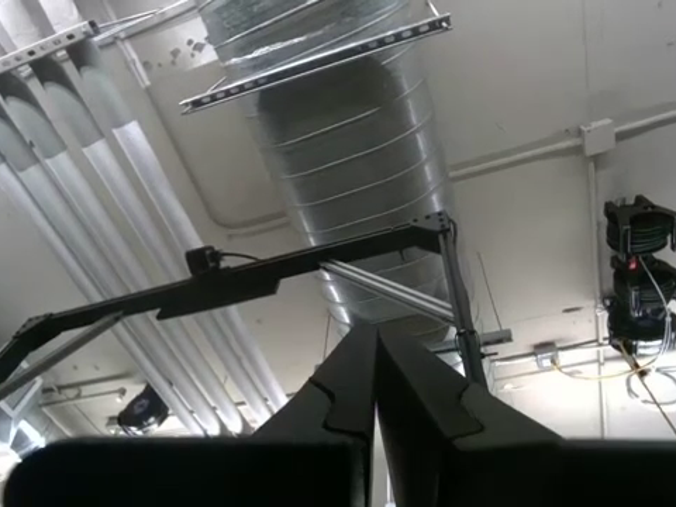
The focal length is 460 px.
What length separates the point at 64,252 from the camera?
2511mm

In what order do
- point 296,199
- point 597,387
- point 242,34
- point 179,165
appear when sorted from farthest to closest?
point 179,165 > point 597,387 > point 296,199 > point 242,34

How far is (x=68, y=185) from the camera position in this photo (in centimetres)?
231.8

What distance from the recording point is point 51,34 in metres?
1.911

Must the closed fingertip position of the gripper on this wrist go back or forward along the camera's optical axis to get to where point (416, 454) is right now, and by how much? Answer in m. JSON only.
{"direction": "back", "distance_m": 0.036}

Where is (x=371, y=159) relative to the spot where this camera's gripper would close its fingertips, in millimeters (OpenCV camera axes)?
(121, -390, 1700)

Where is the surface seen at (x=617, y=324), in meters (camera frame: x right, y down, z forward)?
(1.308, 0.333, 2.110)

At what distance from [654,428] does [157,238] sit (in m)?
2.946

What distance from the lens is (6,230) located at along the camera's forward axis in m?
2.683

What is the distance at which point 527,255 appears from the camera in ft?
7.251

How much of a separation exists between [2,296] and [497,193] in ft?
9.939

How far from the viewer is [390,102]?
169.2cm

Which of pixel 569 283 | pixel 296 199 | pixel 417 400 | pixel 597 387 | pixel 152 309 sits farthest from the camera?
pixel 597 387

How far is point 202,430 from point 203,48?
1.998 meters

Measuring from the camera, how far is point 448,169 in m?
2.071

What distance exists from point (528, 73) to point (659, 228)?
83.9 centimetres

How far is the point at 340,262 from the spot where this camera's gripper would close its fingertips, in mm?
801

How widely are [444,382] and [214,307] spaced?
90.8 cm

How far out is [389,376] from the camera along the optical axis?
3.39 inches

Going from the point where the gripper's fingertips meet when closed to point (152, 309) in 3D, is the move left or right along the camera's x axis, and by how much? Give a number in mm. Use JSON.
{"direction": "left", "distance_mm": 400}

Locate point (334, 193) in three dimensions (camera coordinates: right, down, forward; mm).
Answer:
(-14, -250, 1916)

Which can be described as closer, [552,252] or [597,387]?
[552,252]

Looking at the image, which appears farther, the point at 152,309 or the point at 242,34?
the point at 242,34

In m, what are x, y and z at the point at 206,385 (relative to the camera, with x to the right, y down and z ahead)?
(-0.602, 0.603, 2.081)

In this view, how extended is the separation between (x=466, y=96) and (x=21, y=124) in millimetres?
2102

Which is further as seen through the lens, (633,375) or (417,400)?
(633,375)

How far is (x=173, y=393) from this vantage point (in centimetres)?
210.0
